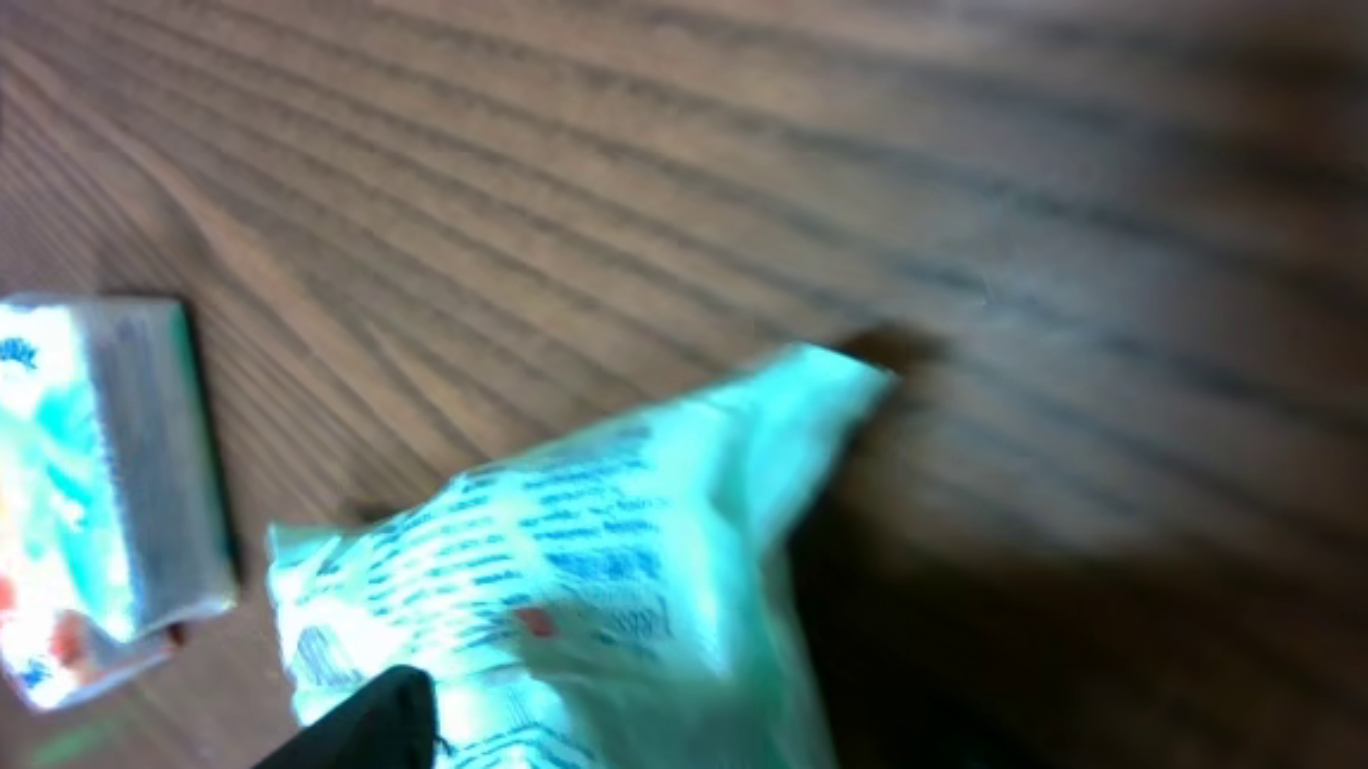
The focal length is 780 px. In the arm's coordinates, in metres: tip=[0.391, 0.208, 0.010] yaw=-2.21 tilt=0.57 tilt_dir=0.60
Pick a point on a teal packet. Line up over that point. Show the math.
Teal packet: pixel (84, 367)
Going straight down, the gripper lands at: (669, 708)
Gap right in the image ≈ -0.142 m
Gap up in the image ≈ 0.028 m
Image right, in the arm's axes = (cos(yaw), sin(yaw)) = (cos(-2.21), sin(-2.21)) = (-0.597, -0.803)
Image up, in the arm's axes = (-sin(yaw), cos(yaw)) = (0.803, -0.597)
Move = gap right * image right + gap up * image up = -0.142 * (-0.597, -0.803) + 0.028 * (0.803, -0.597) = (0.107, 0.097) m
Goal = tip + move = (0.391, 0.208) + (0.107, 0.097) = (0.498, 0.305) m
Distance to move = sqrt(0.107^2 + 0.097^2) = 0.144 m
Lined up already (within 0.02 m)? 0.144 >= 0.02, so no
